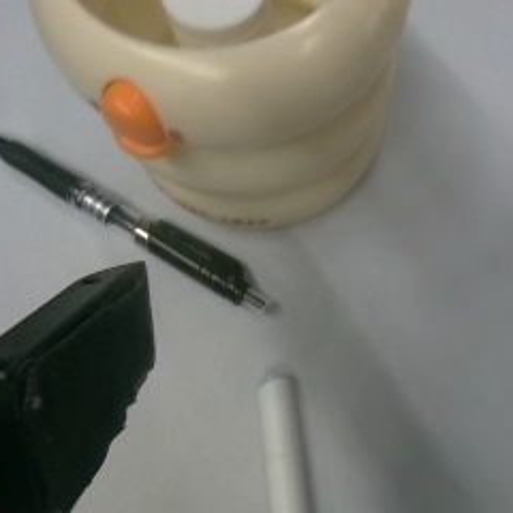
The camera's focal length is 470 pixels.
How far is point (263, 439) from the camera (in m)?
0.17
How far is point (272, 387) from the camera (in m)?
0.18
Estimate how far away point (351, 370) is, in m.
0.18
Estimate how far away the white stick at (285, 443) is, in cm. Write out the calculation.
Actual span ≈ 1.4 cm
Opposite edges: (266, 446), (302, 442)
Span in the image = √((302 − 266)² + (446 − 442)²) = 36 px
Depth = focal length × actual span / span in the image = 470 × 1.4 / 36 = 18.3 cm
